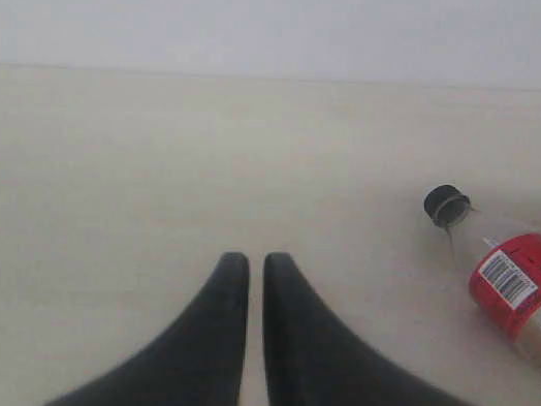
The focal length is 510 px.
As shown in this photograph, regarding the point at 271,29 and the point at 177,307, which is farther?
the point at 271,29

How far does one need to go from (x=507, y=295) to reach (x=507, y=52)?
0.432m

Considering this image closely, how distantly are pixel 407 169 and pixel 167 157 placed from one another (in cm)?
24.3

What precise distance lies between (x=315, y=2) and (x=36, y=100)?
35.8 cm

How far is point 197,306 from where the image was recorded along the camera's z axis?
91mm

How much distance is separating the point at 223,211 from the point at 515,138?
0.340m

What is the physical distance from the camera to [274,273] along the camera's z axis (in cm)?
10.6

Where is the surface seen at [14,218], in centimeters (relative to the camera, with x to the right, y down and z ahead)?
(-21.9, 1.3, 43.7)

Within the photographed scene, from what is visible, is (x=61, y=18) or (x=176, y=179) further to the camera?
(x=61, y=18)

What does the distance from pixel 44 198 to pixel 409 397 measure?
45.4 cm

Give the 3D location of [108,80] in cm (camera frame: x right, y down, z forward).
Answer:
(-21.4, -16.3, 66.4)

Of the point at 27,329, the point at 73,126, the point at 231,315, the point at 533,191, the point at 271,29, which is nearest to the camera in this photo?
the point at 231,315

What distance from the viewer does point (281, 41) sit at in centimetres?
63.7

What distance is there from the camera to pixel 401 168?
0.513 metres

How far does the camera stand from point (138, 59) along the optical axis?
2.188 feet

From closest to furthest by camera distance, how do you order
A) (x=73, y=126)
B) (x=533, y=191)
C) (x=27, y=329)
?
(x=27, y=329) → (x=533, y=191) → (x=73, y=126)

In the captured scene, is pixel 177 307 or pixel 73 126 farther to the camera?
pixel 73 126

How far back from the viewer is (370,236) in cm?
43.0

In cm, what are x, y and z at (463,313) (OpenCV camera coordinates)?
(13.5, 7.7, 36.8)

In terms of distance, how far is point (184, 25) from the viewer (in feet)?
2.067

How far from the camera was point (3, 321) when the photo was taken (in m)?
0.352

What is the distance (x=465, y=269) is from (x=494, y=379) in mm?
68

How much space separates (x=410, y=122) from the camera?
58.9 centimetres
